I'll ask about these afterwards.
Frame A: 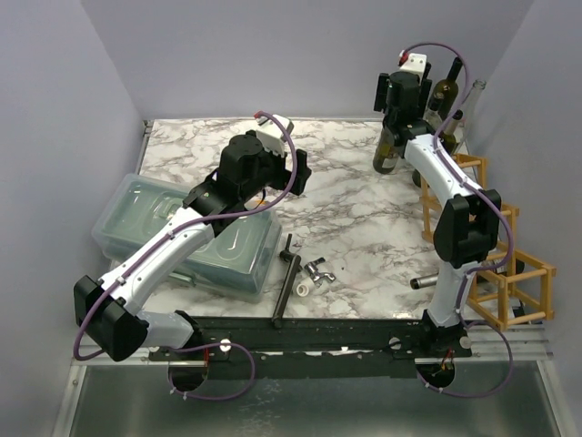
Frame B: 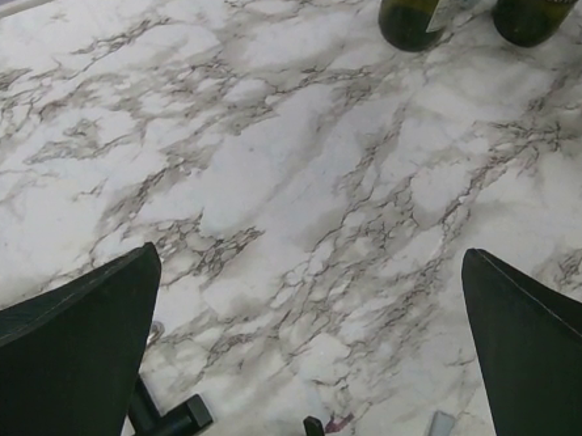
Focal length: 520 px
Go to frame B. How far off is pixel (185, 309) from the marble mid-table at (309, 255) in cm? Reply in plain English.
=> Best guess: 11.4 cm.
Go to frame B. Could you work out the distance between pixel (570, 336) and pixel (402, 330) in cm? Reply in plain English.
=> 36.3 cm or so.
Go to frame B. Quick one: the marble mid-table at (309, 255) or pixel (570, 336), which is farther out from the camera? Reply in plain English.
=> The marble mid-table at (309, 255) is further.
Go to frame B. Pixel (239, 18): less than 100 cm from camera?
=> Yep.
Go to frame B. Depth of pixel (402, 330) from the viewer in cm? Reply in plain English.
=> That's 43.5 cm.
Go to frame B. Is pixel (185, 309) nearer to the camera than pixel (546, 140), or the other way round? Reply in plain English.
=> Pixel (185, 309) is closer.
